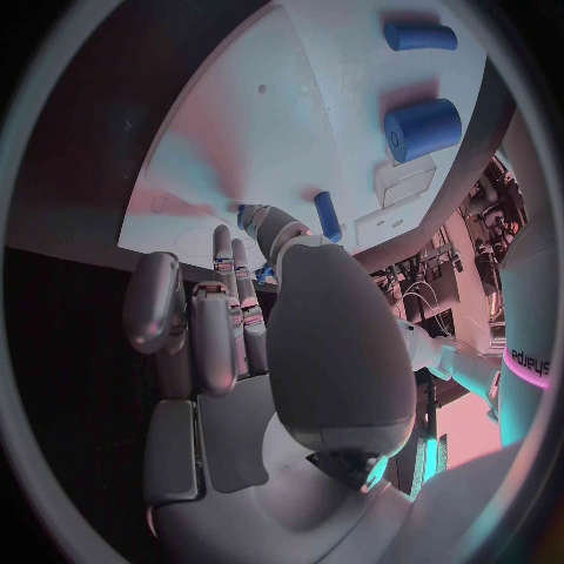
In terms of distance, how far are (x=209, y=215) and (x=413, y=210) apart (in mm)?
307

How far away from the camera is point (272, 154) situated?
102 millimetres

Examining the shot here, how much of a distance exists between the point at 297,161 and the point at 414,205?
21.1 centimetres

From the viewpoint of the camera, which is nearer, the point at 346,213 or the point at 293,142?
the point at 293,142

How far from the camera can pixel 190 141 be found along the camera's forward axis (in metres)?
0.073

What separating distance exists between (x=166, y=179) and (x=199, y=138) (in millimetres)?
36

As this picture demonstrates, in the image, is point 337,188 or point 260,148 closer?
point 260,148

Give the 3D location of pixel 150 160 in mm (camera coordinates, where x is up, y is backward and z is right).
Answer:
(62, -70, -81)

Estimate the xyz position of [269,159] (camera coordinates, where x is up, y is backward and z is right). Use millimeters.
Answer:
(74, -105, -6)

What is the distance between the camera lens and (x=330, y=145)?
0.102 m

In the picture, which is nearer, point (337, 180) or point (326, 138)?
point (326, 138)

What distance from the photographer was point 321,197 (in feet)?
0.431

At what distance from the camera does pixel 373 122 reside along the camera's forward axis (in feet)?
0.276

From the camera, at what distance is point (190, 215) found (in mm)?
137

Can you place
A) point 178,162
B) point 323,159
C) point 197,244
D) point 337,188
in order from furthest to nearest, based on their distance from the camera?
point 197,244 > point 337,188 > point 323,159 > point 178,162

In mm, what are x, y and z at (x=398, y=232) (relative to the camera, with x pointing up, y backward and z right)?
(87, -282, 267)

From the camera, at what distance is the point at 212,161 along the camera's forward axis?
92mm

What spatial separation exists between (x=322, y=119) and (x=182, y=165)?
98mm

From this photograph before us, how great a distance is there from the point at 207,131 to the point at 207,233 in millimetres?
107

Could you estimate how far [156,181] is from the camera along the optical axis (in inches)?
3.30

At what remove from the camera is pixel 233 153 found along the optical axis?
0.302 feet

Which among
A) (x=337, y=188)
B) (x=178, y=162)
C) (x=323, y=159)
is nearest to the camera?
(x=178, y=162)

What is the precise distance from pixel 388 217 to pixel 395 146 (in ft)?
0.483
